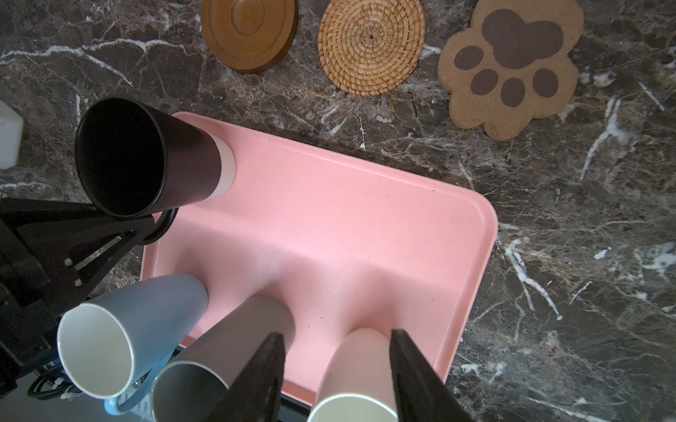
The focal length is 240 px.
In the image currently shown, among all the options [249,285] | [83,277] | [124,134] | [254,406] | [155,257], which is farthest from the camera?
[155,257]

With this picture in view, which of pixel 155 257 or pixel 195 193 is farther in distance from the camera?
pixel 155 257

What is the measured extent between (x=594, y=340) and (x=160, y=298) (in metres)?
0.43

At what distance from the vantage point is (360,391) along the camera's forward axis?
0.17 m

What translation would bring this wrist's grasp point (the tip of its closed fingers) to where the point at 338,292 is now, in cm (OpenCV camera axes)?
(0.1, 3.7, 17.4)

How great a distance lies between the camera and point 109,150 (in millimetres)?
212

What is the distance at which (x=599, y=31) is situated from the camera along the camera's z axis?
0.21 meters

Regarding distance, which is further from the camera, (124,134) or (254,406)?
(124,134)

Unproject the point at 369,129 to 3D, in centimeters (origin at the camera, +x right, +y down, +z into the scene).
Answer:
(3.3, -7.9, 24.9)

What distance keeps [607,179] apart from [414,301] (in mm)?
205

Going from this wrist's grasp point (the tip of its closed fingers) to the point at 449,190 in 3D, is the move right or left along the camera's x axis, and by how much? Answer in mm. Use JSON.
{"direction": "right", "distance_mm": 110}

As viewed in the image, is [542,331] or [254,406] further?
[542,331]

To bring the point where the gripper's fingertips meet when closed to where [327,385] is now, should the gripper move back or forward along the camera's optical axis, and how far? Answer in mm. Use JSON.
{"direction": "forward", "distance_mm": 89}

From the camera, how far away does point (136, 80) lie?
0.30 metres

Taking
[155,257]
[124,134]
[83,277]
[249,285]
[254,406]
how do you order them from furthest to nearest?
[155,257] > [249,285] > [124,134] > [83,277] > [254,406]

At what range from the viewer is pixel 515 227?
23.2cm

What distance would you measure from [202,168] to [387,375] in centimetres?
23.3

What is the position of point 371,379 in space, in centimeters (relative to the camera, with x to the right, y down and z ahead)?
(2.5, 12.1, 18.0)

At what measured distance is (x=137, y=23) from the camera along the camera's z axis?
28.9 centimetres

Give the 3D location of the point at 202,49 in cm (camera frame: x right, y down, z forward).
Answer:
(-15.9, -17.5, 27.6)

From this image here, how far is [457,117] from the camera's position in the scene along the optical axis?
0.23 meters

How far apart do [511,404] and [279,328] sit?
10.06 inches

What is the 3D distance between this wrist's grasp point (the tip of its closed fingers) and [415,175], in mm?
176

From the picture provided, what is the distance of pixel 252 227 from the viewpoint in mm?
281

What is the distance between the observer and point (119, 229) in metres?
0.19

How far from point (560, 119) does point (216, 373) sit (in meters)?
0.35

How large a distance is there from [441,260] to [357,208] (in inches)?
3.91
